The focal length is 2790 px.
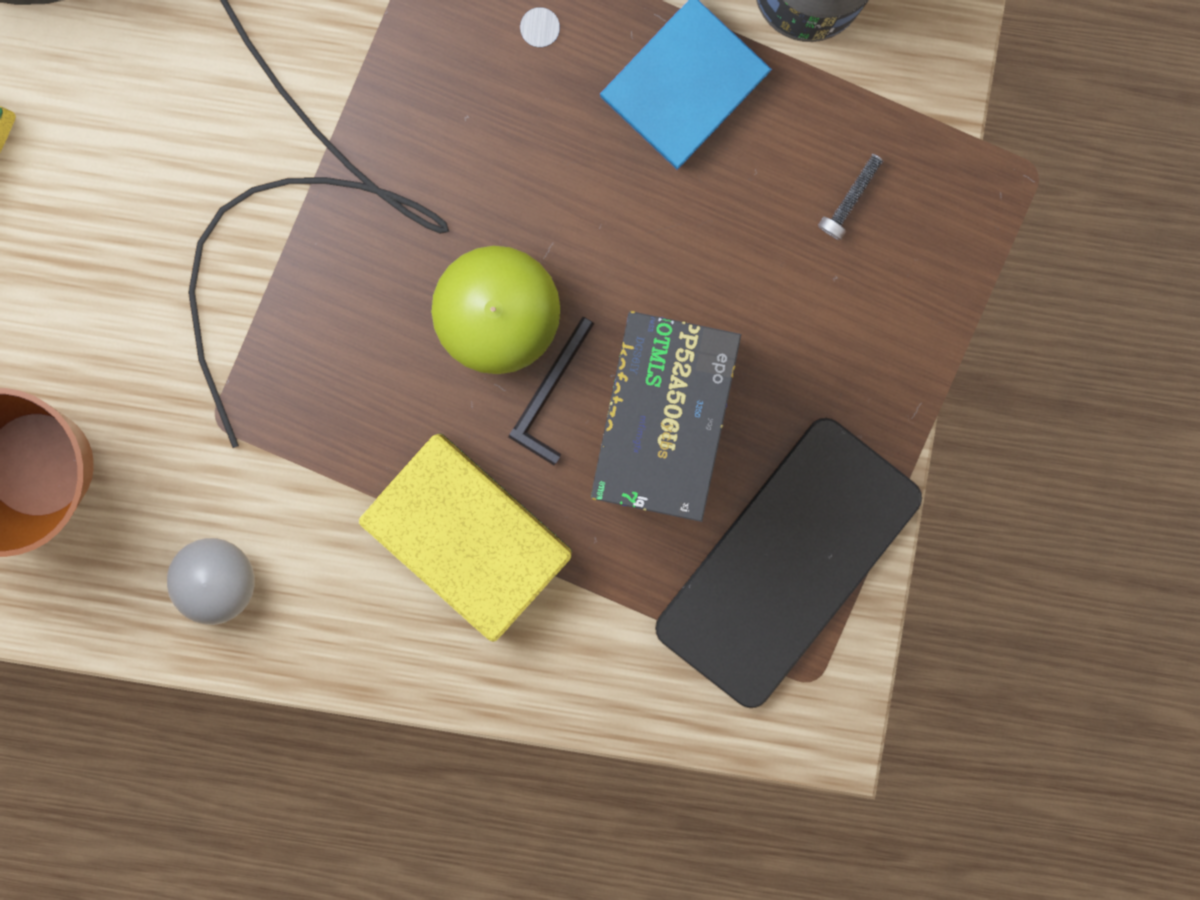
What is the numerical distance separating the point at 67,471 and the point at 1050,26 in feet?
3.356

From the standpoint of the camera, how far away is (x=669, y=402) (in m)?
1.429

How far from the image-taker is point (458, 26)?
1563 millimetres

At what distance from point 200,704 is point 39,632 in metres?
0.715

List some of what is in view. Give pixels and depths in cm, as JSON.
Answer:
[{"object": "coin", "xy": [540, 27], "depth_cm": 156.1}, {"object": "phone", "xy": [788, 563], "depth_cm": 156.5}]

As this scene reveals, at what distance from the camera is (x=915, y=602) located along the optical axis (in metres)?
2.278

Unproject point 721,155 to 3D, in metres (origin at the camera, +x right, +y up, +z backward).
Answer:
(0.068, 0.165, -1.565)

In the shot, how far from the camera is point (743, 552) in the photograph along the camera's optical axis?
1.565 meters

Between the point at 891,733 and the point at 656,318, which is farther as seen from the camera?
the point at 891,733

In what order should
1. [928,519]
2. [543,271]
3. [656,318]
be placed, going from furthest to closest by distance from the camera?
1. [928,519]
2. [543,271]
3. [656,318]

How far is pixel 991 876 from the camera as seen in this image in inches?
90.01

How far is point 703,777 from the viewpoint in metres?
2.284

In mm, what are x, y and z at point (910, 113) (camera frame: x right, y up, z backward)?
(174, 189, -1563)

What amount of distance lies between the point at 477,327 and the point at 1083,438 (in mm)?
897

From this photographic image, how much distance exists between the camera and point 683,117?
1544 mm

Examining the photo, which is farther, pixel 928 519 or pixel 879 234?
pixel 928 519

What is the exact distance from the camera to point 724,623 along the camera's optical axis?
1.566 m

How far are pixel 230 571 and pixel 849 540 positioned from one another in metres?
0.345
